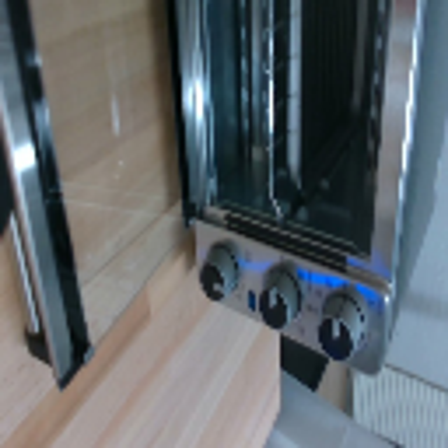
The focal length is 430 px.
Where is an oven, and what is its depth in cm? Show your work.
Position in the image: (295, 117)
Endpoints: (183, 187), (404, 187)
Size in pixels = 404 - 183 = 221 px
Actual size: about 20.5 cm
Distance = focal length * actual size / size in pixels = 430 * 20.5 / 221 = 39.9 cm
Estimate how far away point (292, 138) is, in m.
0.40
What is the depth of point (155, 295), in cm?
44.2
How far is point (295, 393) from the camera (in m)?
0.96
